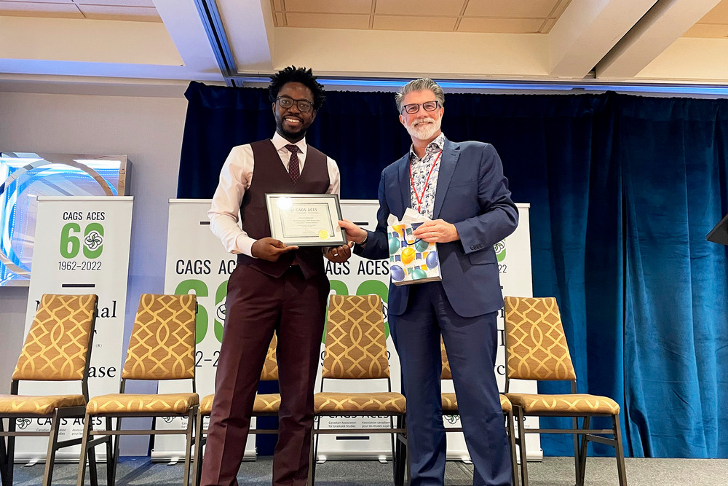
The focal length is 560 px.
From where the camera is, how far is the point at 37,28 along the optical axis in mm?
4402

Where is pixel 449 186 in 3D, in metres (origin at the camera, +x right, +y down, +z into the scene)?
(0.34, -0.23, 2.24)

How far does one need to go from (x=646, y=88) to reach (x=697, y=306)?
192 cm

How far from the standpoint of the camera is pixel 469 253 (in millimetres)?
2145

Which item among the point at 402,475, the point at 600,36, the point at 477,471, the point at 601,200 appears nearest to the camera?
the point at 477,471

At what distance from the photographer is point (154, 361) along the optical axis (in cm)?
324

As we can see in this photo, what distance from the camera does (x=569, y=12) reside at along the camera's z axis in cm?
421

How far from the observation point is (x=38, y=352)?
3.15 m

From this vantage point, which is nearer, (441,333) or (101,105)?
(441,333)

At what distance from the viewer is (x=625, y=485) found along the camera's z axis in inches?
110

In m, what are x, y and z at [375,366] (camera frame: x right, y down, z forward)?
(0.07, 0.75, 3.39)

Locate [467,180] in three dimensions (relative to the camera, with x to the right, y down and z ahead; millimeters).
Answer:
(413, -251, 2238)

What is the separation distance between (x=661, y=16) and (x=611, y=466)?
10.1 feet

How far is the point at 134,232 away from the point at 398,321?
10.5ft

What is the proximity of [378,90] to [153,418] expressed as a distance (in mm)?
3198

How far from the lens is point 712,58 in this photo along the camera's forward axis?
474cm

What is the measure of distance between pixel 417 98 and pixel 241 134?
9.12ft

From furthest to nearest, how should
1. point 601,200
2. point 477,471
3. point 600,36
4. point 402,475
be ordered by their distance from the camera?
point 601,200 > point 600,36 > point 402,475 > point 477,471

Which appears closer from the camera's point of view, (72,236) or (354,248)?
(354,248)

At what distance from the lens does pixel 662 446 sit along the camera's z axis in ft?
14.3

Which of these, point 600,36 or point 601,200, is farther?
point 601,200

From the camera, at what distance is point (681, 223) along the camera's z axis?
184 inches

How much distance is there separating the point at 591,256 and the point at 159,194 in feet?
12.1
